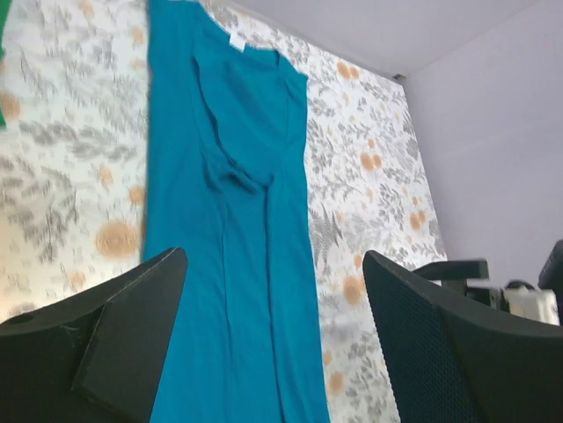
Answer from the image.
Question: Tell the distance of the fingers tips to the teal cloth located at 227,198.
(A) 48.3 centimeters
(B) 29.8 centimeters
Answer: B

